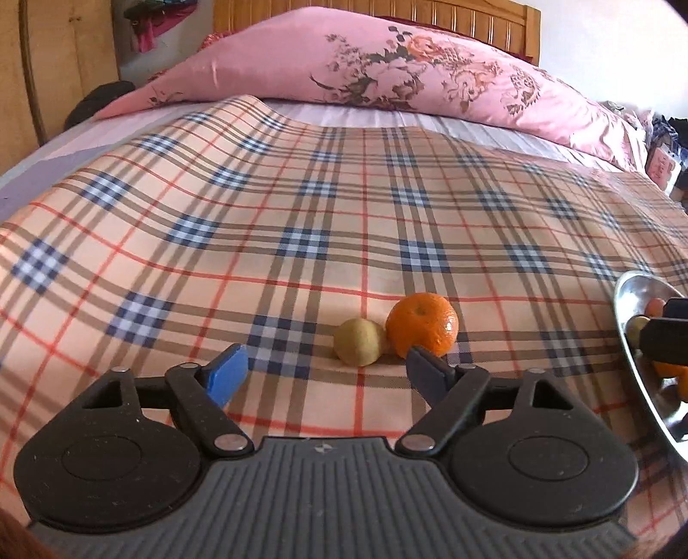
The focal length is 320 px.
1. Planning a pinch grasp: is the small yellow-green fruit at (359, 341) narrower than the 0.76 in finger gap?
nope
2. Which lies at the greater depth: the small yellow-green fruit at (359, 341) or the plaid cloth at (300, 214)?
plaid cloth
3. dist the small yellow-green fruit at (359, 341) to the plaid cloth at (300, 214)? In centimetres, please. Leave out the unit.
16.0
